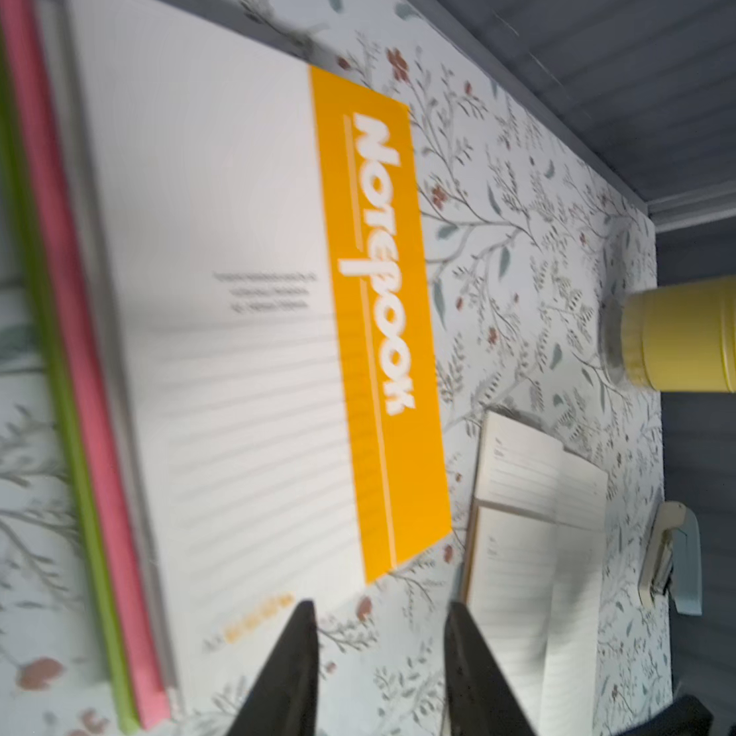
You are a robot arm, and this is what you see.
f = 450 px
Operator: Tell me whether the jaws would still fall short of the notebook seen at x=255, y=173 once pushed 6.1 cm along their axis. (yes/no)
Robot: yes
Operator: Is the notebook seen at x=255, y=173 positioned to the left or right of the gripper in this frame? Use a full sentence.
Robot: The notebook seen at x=255, y=173 lies to the gripper's left.
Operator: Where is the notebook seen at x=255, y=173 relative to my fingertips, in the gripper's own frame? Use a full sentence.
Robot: Move 4.4 cm to the left, 7.6 cm up and 10.8 cm forward.
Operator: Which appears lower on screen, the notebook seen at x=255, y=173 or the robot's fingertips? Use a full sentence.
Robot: The robot's fingertips are lower in the photo.
